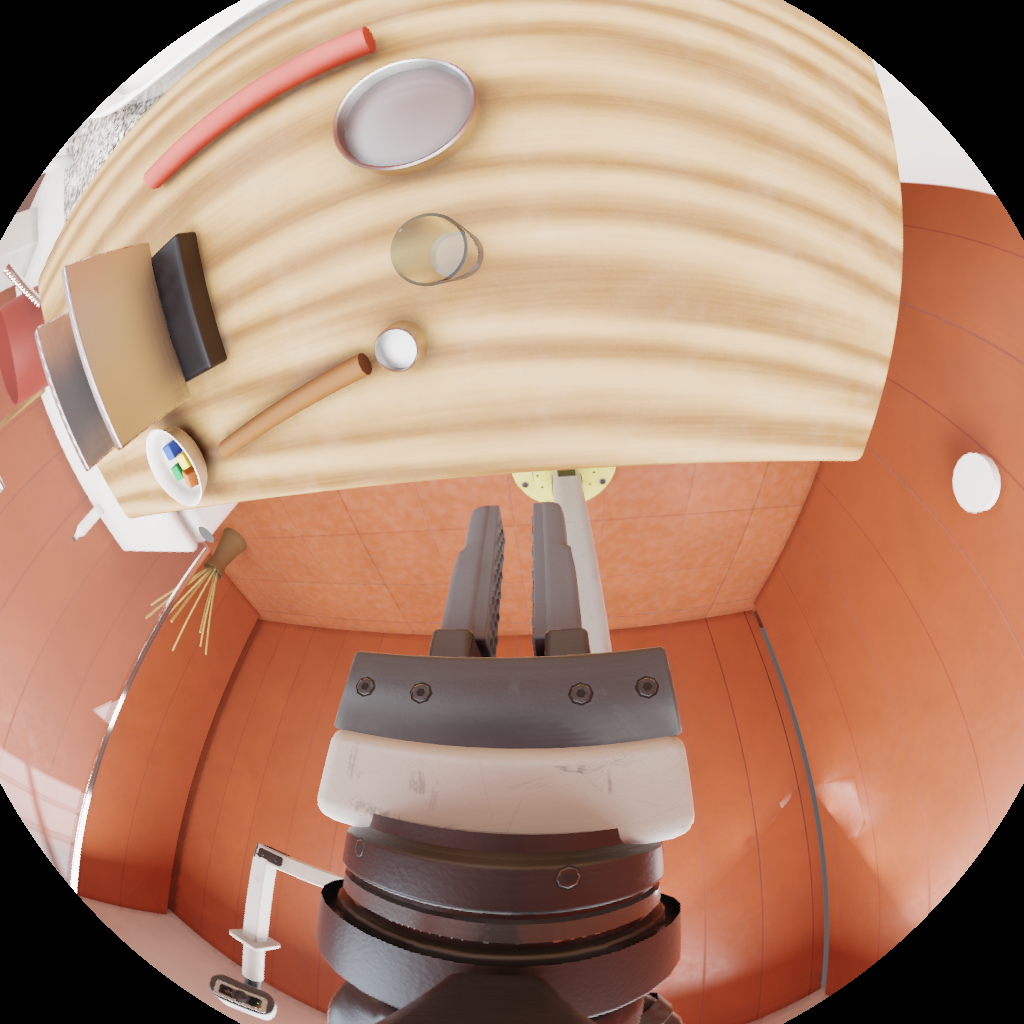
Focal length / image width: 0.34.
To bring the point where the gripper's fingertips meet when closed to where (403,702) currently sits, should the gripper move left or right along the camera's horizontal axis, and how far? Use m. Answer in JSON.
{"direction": "left", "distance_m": 0.024}

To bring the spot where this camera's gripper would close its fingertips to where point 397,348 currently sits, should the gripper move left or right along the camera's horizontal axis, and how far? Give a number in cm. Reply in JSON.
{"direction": "left", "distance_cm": 8.0}

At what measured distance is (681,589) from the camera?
63.72 inches

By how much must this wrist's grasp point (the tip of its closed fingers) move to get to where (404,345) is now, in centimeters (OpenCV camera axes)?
(-7.5, -11.5, 7.8)

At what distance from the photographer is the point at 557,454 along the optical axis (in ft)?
0.883

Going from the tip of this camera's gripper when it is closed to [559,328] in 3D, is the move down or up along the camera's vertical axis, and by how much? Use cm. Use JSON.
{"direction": "up", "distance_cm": 12.4}

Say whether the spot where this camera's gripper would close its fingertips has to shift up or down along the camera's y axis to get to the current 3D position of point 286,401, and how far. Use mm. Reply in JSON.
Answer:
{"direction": "up", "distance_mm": 90}

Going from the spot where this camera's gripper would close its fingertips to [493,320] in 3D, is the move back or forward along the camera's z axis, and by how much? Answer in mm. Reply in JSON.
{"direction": "forward", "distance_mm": 76}

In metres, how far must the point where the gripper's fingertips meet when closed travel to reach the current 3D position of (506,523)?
1.249

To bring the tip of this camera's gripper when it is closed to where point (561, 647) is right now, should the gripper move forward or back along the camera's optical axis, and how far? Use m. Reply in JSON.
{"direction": "back", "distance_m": 0.054}

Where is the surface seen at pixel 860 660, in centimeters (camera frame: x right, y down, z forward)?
(136.1, 58.0, 78.2)

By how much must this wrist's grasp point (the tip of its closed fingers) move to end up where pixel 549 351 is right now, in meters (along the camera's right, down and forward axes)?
(0.023, -0.112, 0.088)

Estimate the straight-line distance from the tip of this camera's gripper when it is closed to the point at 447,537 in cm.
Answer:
134.3

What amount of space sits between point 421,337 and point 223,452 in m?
0.231

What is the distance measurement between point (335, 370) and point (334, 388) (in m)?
0.014

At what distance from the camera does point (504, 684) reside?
6.2cm

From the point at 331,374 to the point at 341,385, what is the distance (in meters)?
0.011

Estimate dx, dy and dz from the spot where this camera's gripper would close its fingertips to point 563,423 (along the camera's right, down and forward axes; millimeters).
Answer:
(36, -69, 122)

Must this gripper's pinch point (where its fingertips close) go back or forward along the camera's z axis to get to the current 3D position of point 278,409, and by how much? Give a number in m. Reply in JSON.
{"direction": "forward", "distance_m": 0.098}

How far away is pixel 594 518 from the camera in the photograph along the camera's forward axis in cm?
134.4
